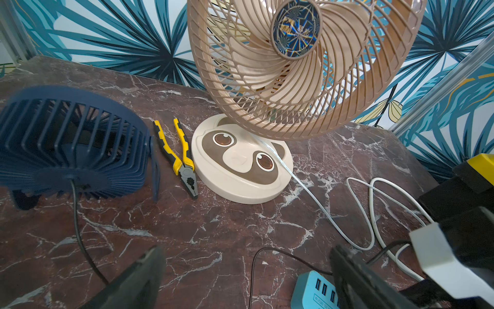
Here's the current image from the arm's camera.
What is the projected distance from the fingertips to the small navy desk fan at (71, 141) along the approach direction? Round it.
~9 cm.
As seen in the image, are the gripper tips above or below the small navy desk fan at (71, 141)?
Below.
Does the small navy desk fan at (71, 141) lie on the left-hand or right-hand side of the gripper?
Left.
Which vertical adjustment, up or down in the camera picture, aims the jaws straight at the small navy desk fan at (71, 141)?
Up.
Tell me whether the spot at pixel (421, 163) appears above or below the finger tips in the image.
Above.
